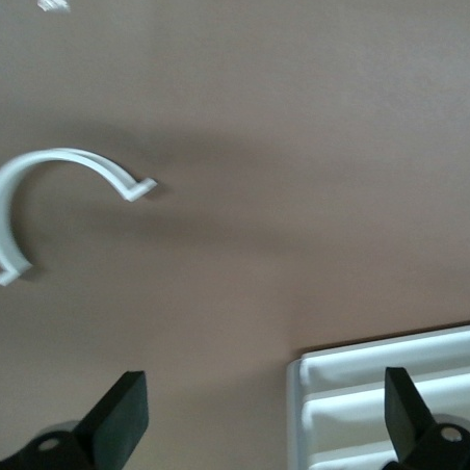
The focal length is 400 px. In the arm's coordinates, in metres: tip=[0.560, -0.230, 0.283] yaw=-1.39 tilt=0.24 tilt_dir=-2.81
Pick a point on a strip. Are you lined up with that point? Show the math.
Strip: at (4, 194)
Where the gripper would land: (273, 199)
Error right in the image ~ -0.274 m
Error up in the image ~ 0.018 m
Image right, in the arm's axes = (cos(yaw), sin(yaw)) = (cos(-1.39), sin(-1.39)) = (0.180, -0.984)
Image up, in the arm's axes = (-sin(yaw), cos(yaw)) = (0.984, 0.180)
Move = error right * image right + error up * image up = -0.274 * (0.180, -0.984) + 0.018 * (0.984, 0.180) = (-0.032, 0.273) m
Target = tip + move = (0.560, -0.230) + (-0.032, 0.273) = (0.528, 0.043) m
Distance to move = sqrt((-0.032)**2 + 0.273**2) = 0.275 m
Lined up (within 0.02 m)? 0.275 >= 0.02, so no
